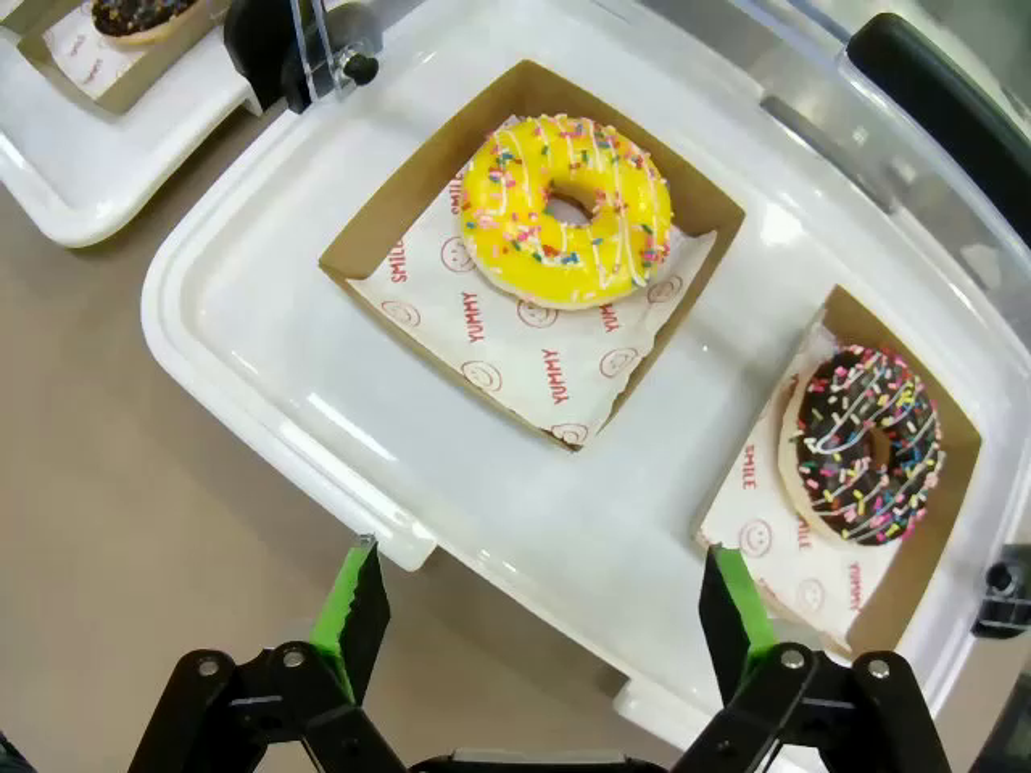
What's the minimum gripper opening that fits around the yellow donut at (x=556, y=264)? Tell me briefly.
Close to 8.9 cm.
